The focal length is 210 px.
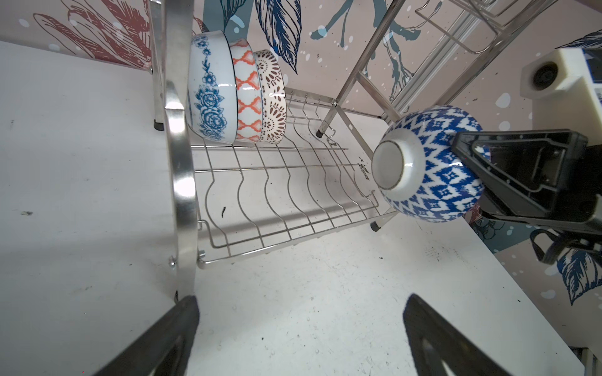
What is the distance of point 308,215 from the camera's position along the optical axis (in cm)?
33.4

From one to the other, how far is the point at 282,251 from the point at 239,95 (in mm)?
183

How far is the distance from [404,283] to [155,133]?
43.1 cm

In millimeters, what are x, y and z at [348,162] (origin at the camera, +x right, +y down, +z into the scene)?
(110, -44, 481)

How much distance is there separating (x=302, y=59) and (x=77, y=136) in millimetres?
451

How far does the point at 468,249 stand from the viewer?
1.603 ft

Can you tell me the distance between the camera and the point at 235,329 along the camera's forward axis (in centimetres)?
20.6

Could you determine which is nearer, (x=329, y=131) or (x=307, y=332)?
(x=307, y=332)

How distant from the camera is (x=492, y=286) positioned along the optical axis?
0.441m

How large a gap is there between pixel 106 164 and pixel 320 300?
0.964 ft

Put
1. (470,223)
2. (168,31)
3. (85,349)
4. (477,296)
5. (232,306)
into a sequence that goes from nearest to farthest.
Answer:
(168,31) → (85,349) → (232,306) → (477,296) → (470,223)

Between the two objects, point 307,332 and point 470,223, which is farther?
point 470,223

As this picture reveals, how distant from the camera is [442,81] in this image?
26.16 inches

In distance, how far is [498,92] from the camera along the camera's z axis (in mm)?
556

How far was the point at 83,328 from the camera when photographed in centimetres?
16.4

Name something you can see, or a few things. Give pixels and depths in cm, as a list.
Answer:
- dish rack [178, 153]: 11.9 cm

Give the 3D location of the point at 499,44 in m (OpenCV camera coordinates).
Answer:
(0.213, -0.137, 0.224)

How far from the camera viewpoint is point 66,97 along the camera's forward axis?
272 millimetres
